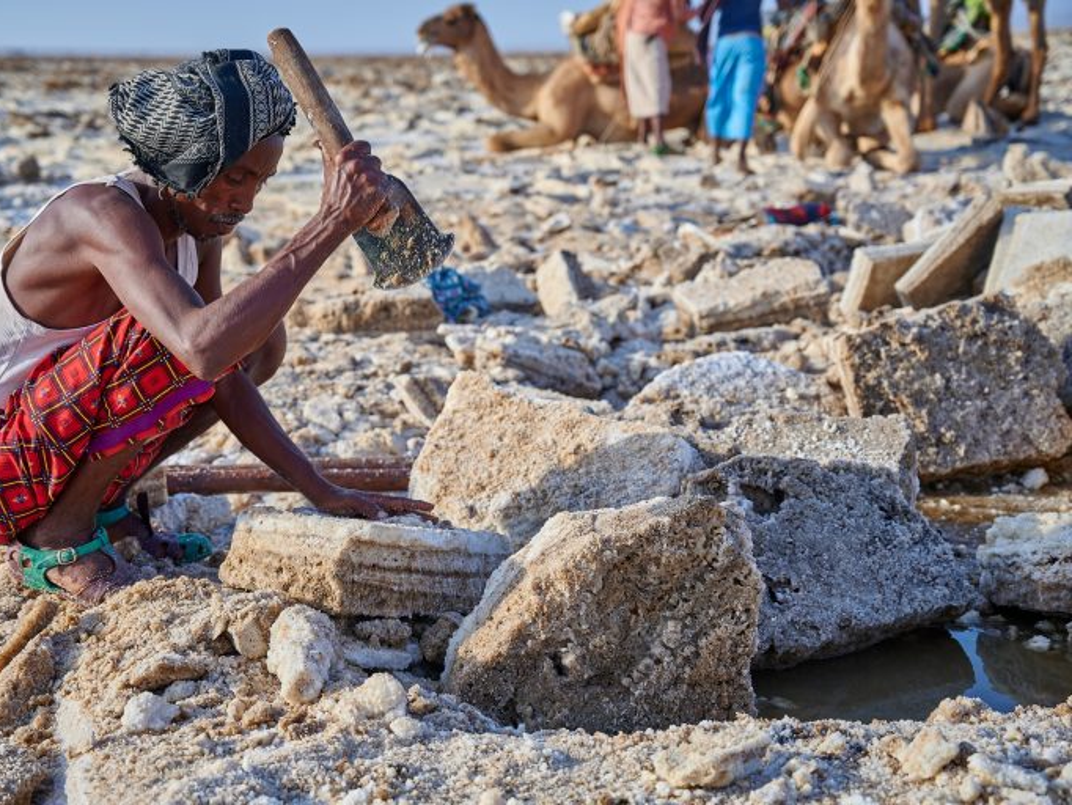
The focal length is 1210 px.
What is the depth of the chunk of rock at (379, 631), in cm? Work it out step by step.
Opposite edges: (354, 632), (412, 633)
Actual span ~ 12.5 cm
Apparent span = sqrt((412 - 354)**2 + (633 - 632)**2) = 58 px
Depth = focal length * actual span / apparent span = 1210 * 12.5 / 58 = 260.8 cm
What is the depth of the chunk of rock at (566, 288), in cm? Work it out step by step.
Opposite edges: (549, 254), (575, 305)
Actual span ~ 28.6 cm
Apparent span = sqrt((575 - 549)**2 + (305 - 254)**2) = 57 px
Depth = focal length * actual span / apparent span = 1210 * 28.6 / 57 = 607.1 cm
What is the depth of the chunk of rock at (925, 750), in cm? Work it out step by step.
Opposite edges: (906, 777), (948, 738)
Actual span ~ 9.3 cm
Apparent span = sqrt((948 - 906)**2 + (777 - 738)**2) = 57 px
Depth = focal length * actual span / apparent span = 1210 * 9.3 / 57 = 197.4 cm
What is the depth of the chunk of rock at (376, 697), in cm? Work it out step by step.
Opposite edges: (336, 707), (407, 694)
Actual span ~ 13.6 cm
Apparent span = sqrt((407 - 336)**2 + (707 - 694)**2) = 72 px
Depth = focal length * actual span / apparent span = 1210 * 13.6 / 72 = 228.6 cm
